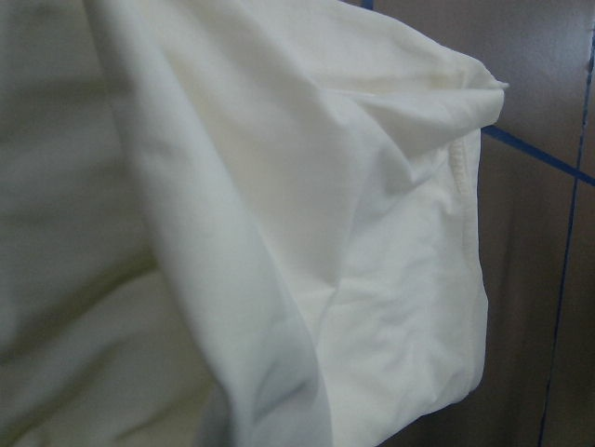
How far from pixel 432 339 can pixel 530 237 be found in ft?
0.638

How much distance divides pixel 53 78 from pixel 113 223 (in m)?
0.056

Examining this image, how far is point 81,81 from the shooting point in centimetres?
15.7

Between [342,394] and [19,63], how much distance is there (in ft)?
0.750

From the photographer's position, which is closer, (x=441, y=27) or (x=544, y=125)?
(x=441, y=27)

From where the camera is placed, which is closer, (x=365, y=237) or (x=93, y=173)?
(x=93, y=173)

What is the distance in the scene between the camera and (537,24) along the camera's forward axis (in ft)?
1.338

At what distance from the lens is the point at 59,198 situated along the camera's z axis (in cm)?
15.6

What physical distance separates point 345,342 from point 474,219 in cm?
15.3

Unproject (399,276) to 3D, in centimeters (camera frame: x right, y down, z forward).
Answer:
(6.7, 3.3, 28.8)

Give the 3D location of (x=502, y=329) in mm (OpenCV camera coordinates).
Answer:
(196, 99, 414)

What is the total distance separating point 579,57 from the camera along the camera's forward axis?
0.485 metres

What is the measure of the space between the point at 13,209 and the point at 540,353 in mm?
524

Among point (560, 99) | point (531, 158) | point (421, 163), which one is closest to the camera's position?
point (421, 163)

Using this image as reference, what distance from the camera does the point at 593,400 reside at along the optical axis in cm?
63.9

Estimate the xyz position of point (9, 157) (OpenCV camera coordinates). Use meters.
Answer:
(-0.098, -0.023, 0.146)

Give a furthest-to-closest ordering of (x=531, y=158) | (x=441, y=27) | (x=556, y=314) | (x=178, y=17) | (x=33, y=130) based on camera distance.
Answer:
(x=556, y=314) → (x=531, y=158) → (x=441, y=27) → (x=178, y=17) → (x=33, y=130)

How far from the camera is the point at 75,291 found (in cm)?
16.2

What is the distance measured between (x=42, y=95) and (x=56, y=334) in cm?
8.6

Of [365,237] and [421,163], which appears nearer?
[365,237]

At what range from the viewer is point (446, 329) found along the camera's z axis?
33.1cm

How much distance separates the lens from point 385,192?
267 mm

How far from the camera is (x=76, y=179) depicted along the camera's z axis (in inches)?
6.26
